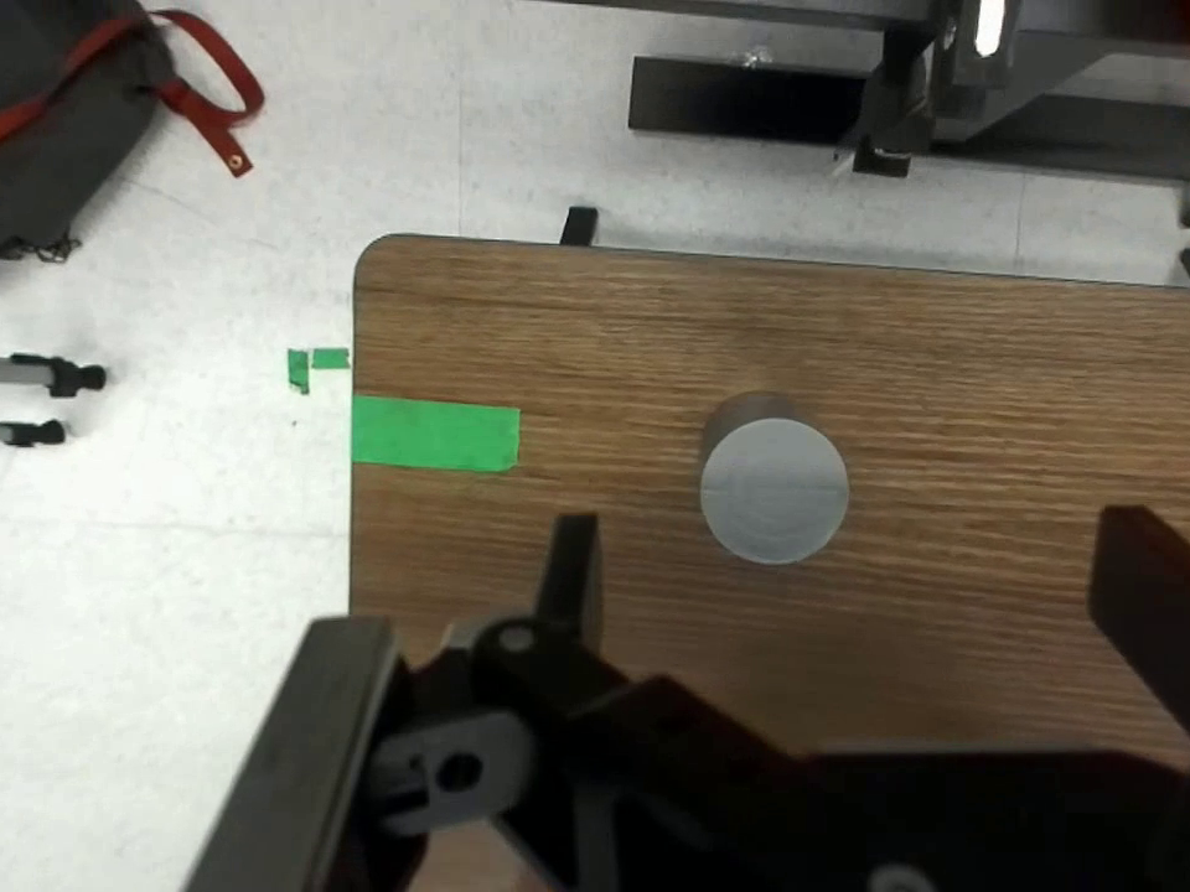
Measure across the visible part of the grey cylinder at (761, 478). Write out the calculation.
True size ≈ 4.2 cm
Edge pixels: (700, 478), (847, 478)
Size in pixels = 847 − 700 = 147 px
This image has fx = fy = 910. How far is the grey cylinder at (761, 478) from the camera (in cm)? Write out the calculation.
Distance from the camera = focal length × true size ÷ size in pixels = 910 × 4.2 ÷ 147 = 26.0 cm
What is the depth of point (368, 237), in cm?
99.4
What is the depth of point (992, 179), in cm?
95.9
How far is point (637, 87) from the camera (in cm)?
94.5
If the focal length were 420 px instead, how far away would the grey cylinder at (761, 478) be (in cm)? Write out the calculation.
Distance from the camera = focal length × true size ÷ size in pixels = 420 × 4.2 ÷ 147 = 12.0 cm
